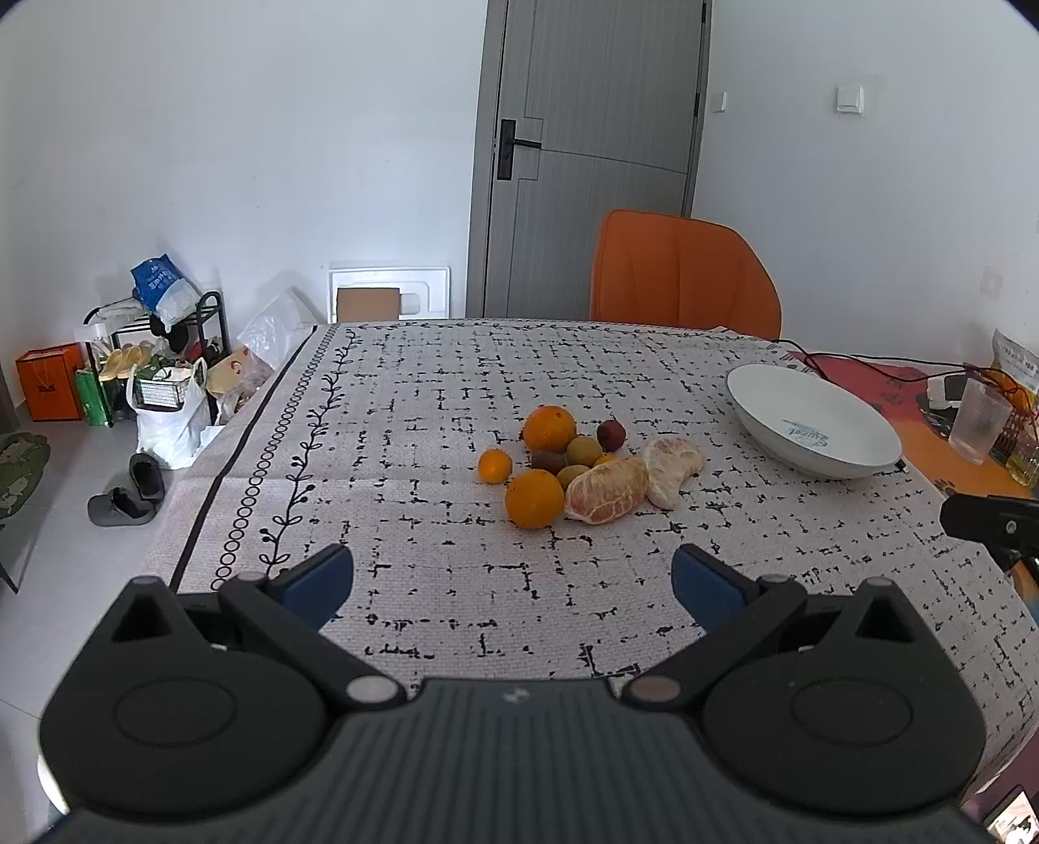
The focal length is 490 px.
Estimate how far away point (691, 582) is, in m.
0.12
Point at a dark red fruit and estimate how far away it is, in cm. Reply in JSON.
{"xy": [611, 435], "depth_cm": 39.2}
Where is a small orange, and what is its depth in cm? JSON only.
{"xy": [536, 496], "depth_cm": 30.0}
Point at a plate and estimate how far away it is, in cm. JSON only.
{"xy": [806, 420], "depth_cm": 46.9}
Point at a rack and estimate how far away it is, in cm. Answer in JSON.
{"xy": [203, 311], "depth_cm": 153.2}
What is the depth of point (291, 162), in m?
1.44
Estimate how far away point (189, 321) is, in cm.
150.8
